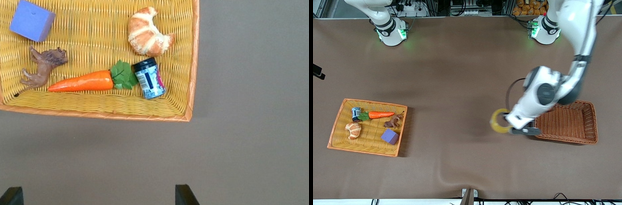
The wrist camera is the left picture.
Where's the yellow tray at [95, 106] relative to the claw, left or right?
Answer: Left!
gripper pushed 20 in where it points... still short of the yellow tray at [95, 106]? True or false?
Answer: False
